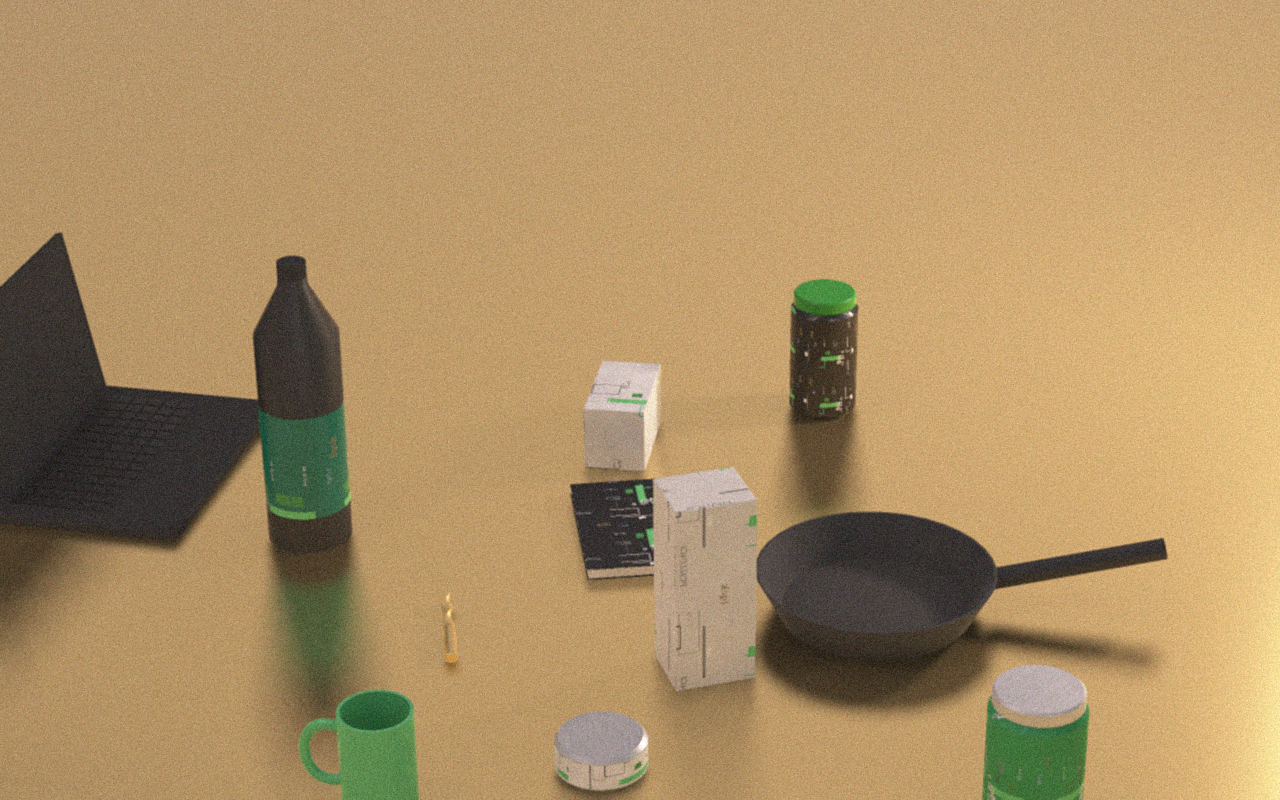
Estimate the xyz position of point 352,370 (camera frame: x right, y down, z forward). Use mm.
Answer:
(-339, -35, 3218)

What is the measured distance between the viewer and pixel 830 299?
3.036 metres

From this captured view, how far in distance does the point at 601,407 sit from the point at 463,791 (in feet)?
2.078

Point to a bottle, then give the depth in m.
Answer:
[302, 416], 2.760 m

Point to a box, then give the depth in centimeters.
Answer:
[622, 416], 295.7 centimeters

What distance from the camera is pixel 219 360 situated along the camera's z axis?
324.6 cm

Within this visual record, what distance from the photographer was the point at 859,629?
2.677 meters

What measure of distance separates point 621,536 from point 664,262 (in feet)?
2.415

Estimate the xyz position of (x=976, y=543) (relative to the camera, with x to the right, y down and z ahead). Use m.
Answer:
(0.339, 0.144, 2.744)

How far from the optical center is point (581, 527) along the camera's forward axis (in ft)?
9.343

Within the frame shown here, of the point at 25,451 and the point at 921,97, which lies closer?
the point at 25,451

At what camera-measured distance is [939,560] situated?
2774mm

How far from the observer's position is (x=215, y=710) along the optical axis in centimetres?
256.6

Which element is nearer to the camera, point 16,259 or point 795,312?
point 795,312

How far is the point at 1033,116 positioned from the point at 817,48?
424mm

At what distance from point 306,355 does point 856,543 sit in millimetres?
593

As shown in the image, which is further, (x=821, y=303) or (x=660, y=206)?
(x=660, y=206)

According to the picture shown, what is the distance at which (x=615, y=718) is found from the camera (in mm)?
2483

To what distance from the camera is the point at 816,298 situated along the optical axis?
303.8cm
